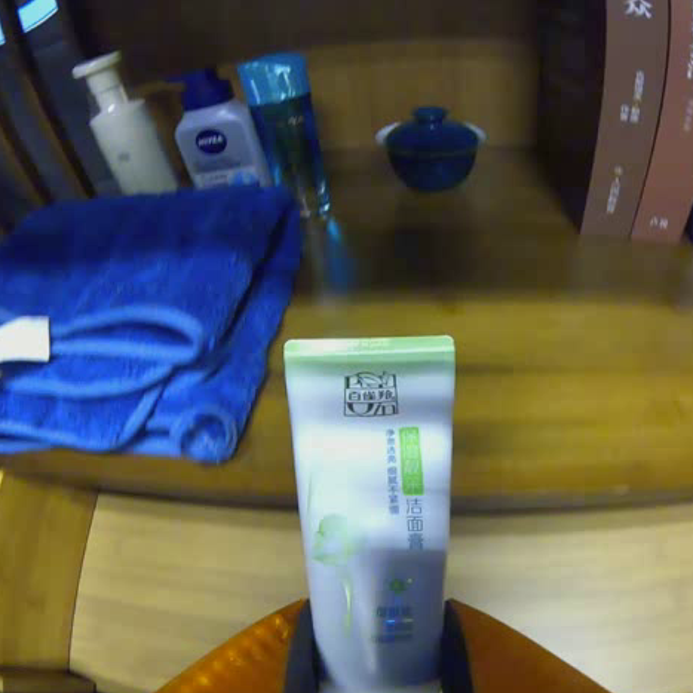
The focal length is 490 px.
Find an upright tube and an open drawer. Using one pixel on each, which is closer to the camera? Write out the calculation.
Upright tube: pixel (371, 508), depth ≈ 10.6 cm
Open drawer: pixel (609, 597), depth ≈ 25.9 cm
Compare the depths: 10.6 < 25.9
Answer: upright tube
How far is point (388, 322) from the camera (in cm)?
25.2
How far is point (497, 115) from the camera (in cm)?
33.9
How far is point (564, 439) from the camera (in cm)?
19.9
